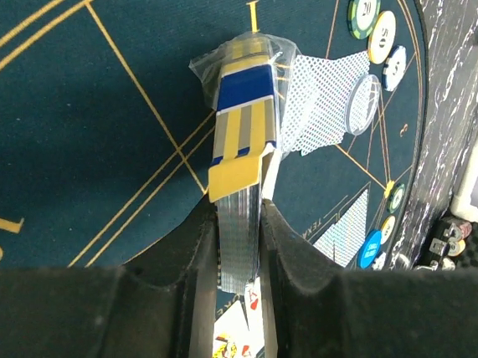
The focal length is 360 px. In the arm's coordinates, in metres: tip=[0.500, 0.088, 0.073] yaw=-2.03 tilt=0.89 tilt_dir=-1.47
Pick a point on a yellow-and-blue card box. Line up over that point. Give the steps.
Yellow-and-blue card box: at (242, 116)
Where the gripper would land: (173, 170)
Offset right in the picture ~ -0.003 m
Offset up in the picture ~ 0.039 m
Picture right, in the arm's axes = (cos(yaw), sin(yaw)) = (cos(-2.03), sin(-2.03)) = (-0.443, -0.896)
Picture up, in the arm's axes = (-sin(yaw), cos(yaw)) = (0.896, -0.443)
Move = offset right * picture right + offset up * picture up = -0.003 * (-0.443, -0.896) + 0.039 * (0.896, -0.443) = (0.036, -0.015) m
Target = tip + move = (0.500, 0.088) + (0.036, -0.015) = (0.536, 0.073) m
Length of the move = sqrt(0.036**2 + (-0.015)**2) = 0.039 m
Lined up before the move (within 0.02 m)? 0.039 >= 0.02, so no
